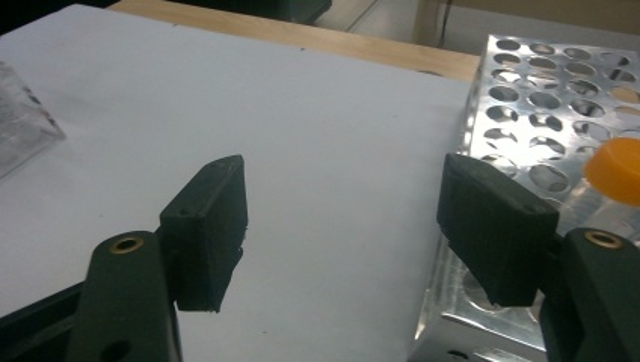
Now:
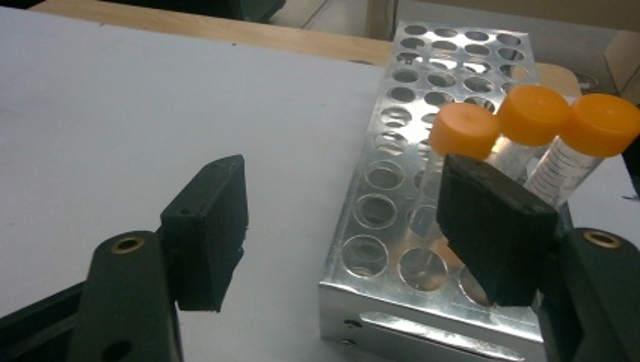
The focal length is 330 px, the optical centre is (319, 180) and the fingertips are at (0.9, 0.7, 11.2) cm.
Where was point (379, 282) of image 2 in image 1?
[507, 319]
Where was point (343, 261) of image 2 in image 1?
[465, 292]
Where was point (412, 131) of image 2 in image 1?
[521, 155]
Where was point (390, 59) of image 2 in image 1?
[484, 74]
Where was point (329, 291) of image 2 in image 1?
[452, 324]
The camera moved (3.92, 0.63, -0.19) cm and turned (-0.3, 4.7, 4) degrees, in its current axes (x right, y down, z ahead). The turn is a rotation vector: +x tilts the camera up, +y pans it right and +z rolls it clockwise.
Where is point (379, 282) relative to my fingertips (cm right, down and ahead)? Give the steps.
Match in image 1: (507, 319)
Lens distortion: small
With the camera's turn undone = (507, 319) rotated by (0.3, -4.7, -4) degrees = (481, 299)
Parallax in x = 481 − 379 = 102 px
Pixels from centre = 481 − 319 = 162 px
Depth = (focal length × move right − pixels from centre × move ahead) / parallax = (330 × 3.92 − 162 × (-0.19)) / 102 = (1293.6 − (-30.78)) / 102 = 1324.38 / 102 = 13.0 cm
Right of the camera = (x − centre x) × depth / focal length = (379 − 319) × 13.0 / 330 = 2.4 cm
Down from the camera = (y − centre y) × depth / focal length = (282 − 180) × 13.0 / 330 = 4.0 cm
Offset = (right, down, depth) − fingertips = (2.4, 4.0, 13.0) − (0.9, 0.7, 11.2) = (1.5, 3.3, 1.8) cm
Between the fingers? no
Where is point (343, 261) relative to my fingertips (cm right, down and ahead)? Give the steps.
Match in image 1: (465, 292)
Lens distortion: small
With the camera's turn undone = (465, 292) rotated by (0.3, -4.7, -4) degrees = (441, 277)
Parallax in x = 441 − 343 = 98 px
Pixels from centre = 441 − 319 = 122 px
Depth = (focal length × move right − pixels from centre × move ahead) / parallax = (330 × 3.92 − 122 × (-0.19)) / 98 = (1293.6 − (-23.18)) / 98 = 1316.78 / 98 = 13.4 cm
Right of the camera = (x − centre x) × depth / focal length = (343 − 319) × 13.4 / 330 = 1.0 cm
Down from the camera = (y − centre y) × depth / focal length = (261 − 180) × 13.4 / 330 = 3.3 cm
Offset = (right, down, depth) − fingertips = (1.0, 3.3, 13.4) − (0.9, 0.7, 11.2) = (0.1, 2.6, 2.2) cm
Between the fingers? no
